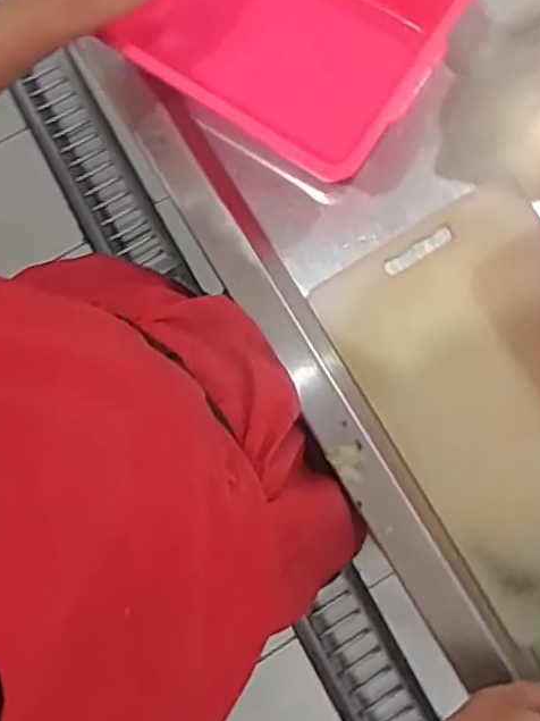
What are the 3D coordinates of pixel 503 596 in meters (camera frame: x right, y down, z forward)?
(0.203, 0.196, 0.620)

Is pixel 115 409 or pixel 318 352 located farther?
pixel 318 352

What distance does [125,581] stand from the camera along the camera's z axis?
1.021 ft

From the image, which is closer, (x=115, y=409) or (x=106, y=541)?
(x=106, y=541)

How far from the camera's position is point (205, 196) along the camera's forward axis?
663 mm

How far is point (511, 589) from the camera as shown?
620 millimetres

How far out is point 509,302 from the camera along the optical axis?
628 millimetres

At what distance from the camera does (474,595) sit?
62.3cm

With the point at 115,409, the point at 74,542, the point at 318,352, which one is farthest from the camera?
the point at 318,352

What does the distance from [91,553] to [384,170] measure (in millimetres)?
477

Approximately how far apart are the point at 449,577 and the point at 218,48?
536mm

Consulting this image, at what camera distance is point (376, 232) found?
0.655 metres

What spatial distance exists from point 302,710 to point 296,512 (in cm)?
103.9

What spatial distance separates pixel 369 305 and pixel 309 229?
94mm

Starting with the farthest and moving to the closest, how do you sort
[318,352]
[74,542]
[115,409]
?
1. [318,352]
2. [115,409]
3. [74,542]

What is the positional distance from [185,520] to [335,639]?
1.218m

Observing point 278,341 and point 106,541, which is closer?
point 106,541

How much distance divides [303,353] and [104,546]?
0.369 m

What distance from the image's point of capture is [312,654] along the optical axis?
4.891ft

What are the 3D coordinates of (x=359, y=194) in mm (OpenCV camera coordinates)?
(88, -163, 661)

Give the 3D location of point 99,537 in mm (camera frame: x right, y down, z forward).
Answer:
(-63, 65, 306)

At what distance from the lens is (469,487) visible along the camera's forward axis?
627mm

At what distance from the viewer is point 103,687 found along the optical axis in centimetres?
27.4
